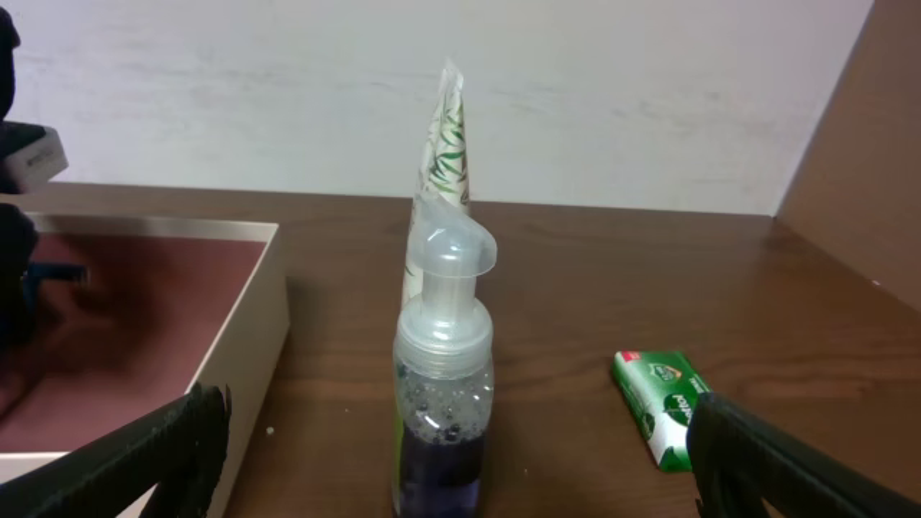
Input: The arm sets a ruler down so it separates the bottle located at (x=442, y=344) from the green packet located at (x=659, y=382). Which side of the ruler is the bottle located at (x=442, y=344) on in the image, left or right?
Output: left
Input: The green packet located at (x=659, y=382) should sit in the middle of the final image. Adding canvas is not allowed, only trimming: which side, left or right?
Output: left
